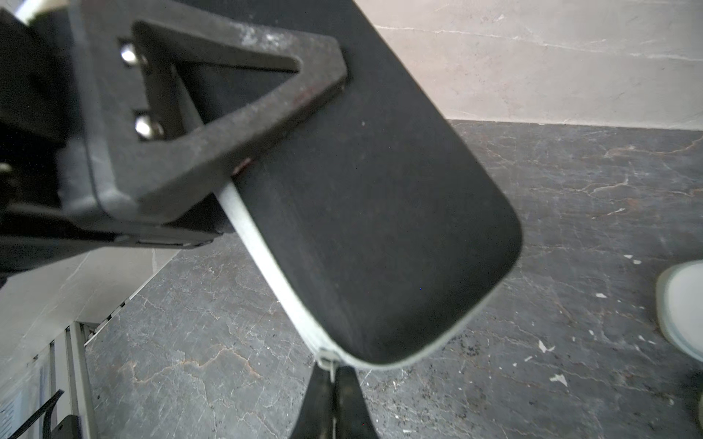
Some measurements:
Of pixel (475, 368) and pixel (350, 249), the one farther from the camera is pixel (475, 368).
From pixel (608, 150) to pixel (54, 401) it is 33.3 in.
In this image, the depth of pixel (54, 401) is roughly 14.1 in.
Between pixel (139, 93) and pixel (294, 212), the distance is 2.1 in.
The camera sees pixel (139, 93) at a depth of 2.7 in.
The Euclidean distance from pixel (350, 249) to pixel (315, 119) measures 1.8 in.
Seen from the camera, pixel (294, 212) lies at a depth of 3.1 in.
